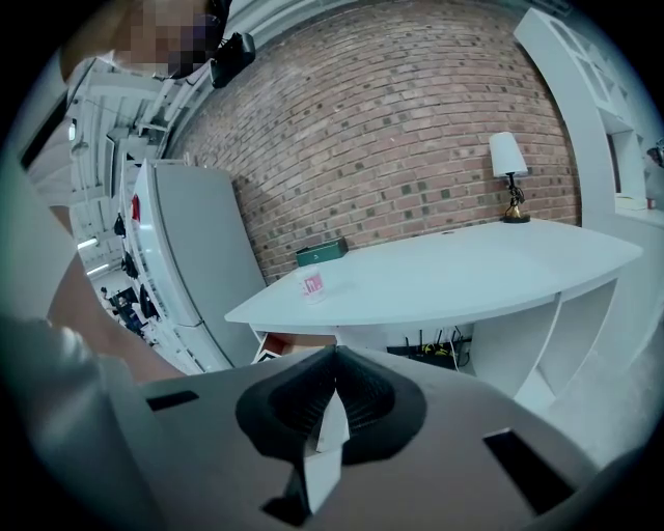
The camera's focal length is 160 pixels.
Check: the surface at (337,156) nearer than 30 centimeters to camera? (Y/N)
N
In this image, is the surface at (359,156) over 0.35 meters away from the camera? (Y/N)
Y
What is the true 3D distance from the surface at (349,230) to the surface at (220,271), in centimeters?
About 79.5 centimeters
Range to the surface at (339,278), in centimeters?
About 49.4 centimeters
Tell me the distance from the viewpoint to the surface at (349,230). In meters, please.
About 0.876 meters
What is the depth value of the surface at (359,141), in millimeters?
About 700 millimeters
